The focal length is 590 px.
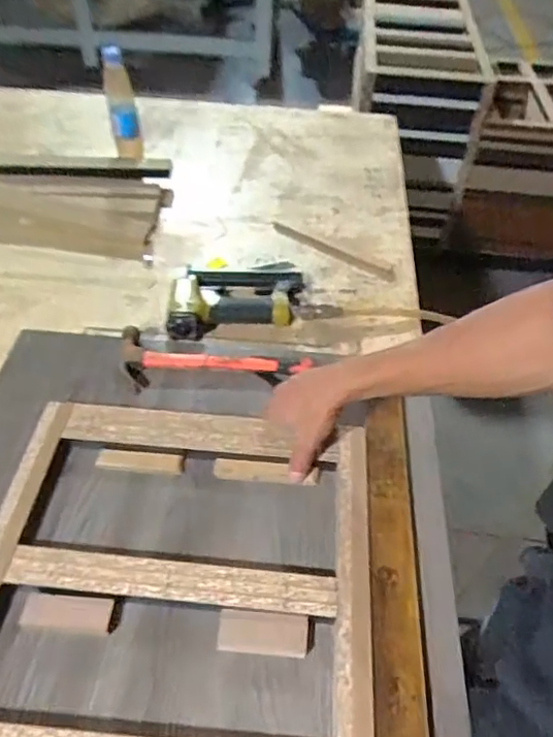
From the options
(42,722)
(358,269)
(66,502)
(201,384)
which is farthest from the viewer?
(358,269)

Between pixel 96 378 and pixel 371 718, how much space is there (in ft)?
1.589

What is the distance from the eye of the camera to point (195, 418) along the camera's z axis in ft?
2.195

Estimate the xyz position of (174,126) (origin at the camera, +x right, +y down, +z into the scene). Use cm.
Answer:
(-22.2, -52.9, 128.0)

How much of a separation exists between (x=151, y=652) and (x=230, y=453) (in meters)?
0.214

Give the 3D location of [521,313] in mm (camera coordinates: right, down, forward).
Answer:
(189, -43, 451)

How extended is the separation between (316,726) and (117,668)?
180 mm

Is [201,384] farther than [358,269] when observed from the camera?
No

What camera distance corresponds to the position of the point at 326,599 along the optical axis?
54.2 cm

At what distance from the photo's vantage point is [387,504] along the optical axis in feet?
2.030

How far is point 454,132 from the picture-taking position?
190.4cm

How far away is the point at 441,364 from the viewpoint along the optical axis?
1.618 feet

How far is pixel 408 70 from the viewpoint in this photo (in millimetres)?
1926

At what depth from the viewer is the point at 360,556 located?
57.3 centimetres

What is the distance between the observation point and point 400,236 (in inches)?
39.88

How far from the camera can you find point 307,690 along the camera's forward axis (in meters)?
0.509

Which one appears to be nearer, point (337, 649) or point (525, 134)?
point (337, 649)

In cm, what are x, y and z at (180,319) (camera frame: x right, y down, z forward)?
(-12.7, -6.4, 77.0)

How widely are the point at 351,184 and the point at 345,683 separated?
887 mm

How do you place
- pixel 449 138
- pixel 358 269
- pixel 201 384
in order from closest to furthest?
1. pixel 201 384
2. pixel 358 269
3. pixel 449 138

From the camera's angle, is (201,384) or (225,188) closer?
(201,384)

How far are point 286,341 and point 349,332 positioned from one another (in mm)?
92

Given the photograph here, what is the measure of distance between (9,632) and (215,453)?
0.840 ft
